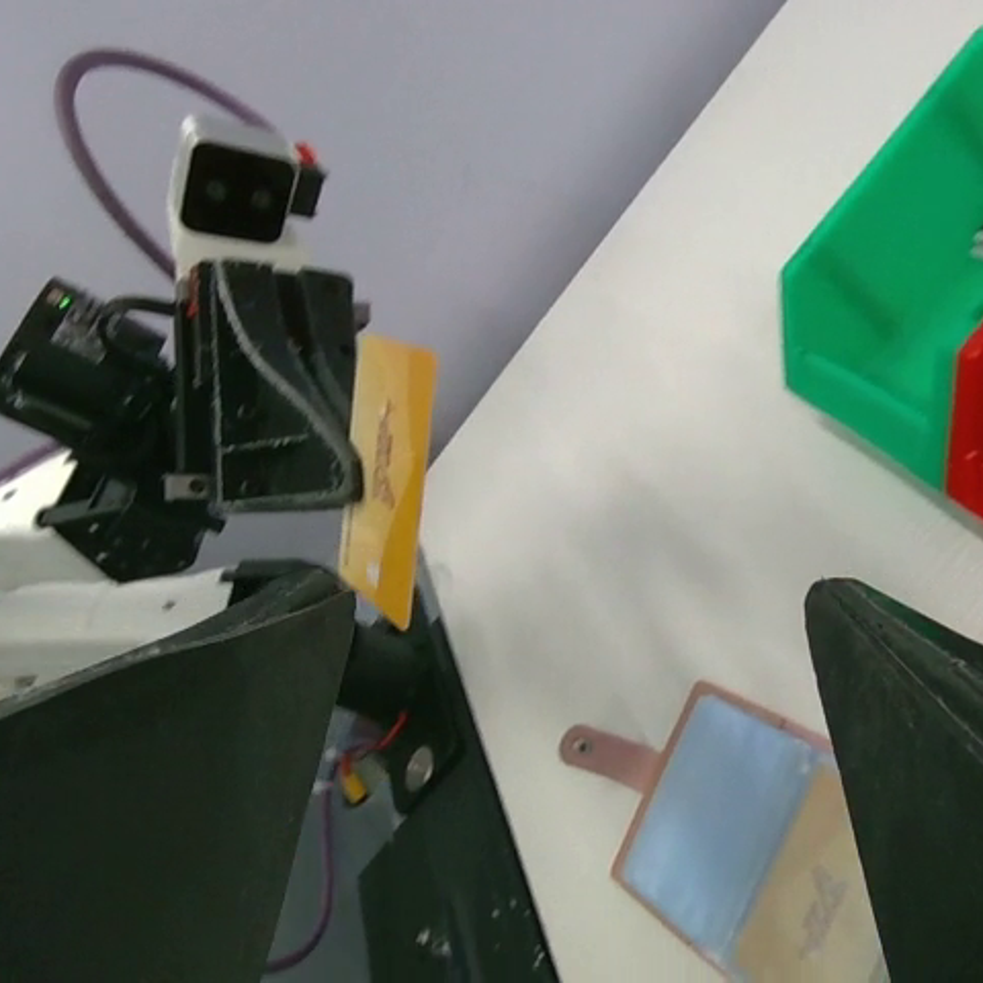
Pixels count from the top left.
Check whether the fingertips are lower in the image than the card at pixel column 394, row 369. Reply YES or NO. YES
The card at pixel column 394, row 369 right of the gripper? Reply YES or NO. NO
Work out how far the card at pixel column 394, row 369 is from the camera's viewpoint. 9.6 inches
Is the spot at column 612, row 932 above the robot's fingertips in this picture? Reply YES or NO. NO
